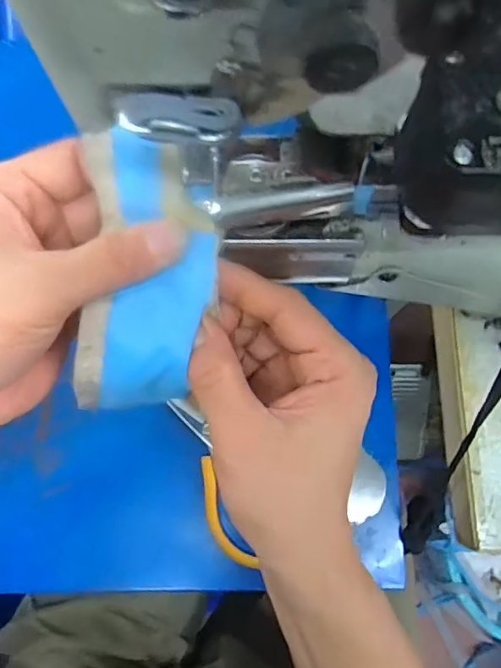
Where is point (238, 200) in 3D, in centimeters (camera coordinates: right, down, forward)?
(-0.5, -5.4, 21.0)

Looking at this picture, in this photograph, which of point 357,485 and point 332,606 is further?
point 357,485

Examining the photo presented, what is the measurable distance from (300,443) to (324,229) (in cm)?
9.6

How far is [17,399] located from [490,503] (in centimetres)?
32.9

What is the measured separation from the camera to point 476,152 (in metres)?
0.135

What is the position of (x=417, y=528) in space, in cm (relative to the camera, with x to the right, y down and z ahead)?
(14.1, 16.4, 43.3)

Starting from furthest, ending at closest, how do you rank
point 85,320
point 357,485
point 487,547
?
point 357,485, point 487,547, point 85,320

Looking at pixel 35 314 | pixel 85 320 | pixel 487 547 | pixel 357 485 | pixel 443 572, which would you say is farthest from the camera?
pixel 443 572

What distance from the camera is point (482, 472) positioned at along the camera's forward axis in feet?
1.233

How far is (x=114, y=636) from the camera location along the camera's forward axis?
0.454 metres

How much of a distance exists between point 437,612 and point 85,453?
34.37 inches

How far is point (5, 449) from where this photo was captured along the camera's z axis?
1.505 feet

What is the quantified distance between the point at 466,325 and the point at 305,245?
0.223 m

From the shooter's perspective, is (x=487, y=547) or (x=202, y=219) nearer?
(x=202, y=219)

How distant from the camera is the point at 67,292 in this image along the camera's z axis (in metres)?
0.193

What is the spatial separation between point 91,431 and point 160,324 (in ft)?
0.988

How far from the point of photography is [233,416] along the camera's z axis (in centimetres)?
21.3

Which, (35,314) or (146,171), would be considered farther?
(146,171)

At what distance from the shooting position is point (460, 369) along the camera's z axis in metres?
0.395

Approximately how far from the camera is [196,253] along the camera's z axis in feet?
0.708

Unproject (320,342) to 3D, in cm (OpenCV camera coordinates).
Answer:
(3.0, 0.4, 22.3)

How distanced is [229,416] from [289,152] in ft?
0.391

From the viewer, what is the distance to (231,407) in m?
0.213
